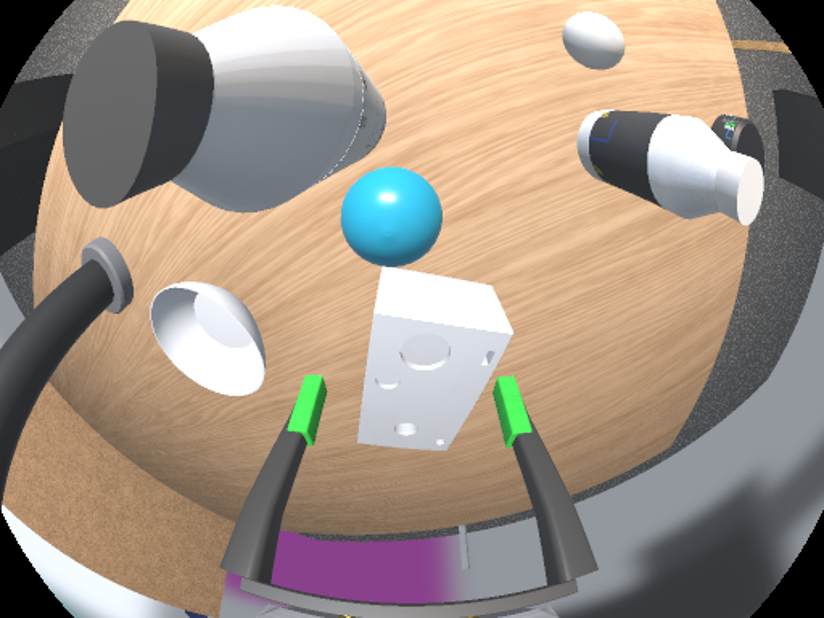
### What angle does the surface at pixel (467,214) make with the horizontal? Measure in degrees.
Approx. 0°

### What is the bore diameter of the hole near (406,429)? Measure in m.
Approx. 0.020 metres

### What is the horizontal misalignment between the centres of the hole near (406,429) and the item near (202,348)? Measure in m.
Approx. 0.181 metres

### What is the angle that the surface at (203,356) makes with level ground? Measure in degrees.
Approx. 55°

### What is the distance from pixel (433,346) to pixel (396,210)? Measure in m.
Approx. 0.087 metres

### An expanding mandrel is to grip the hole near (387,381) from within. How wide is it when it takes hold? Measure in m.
Approx. 0.016 metres

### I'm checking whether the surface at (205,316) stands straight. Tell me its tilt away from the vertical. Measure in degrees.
Approx. 89°

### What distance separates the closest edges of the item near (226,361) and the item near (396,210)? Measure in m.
Approx. 0.095 metres

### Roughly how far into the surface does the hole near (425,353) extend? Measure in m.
Approx. 0.004 metres

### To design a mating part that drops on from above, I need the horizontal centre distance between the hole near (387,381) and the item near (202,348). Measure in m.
Approx. 0.154 metres

